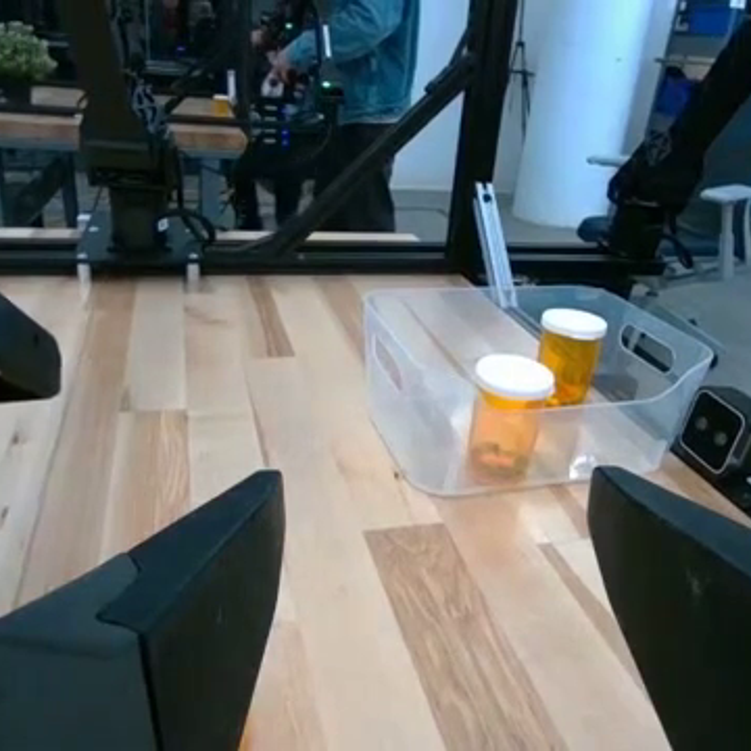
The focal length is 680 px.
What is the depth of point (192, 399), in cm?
48.0
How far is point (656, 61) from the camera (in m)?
3.50
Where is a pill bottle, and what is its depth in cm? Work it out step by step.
Pixel: (514, 382)
Edge pixels: (506, 480), (515, 355)
Size in the image = sqrt((515 - 506)^2 + (480 - 355)^2) = 125 px
Real size: about 7.5 cm
Distance = focal length * real size / size in the image = 680 * 7.5 / 125 = 40.8 cm
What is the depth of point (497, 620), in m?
0.32
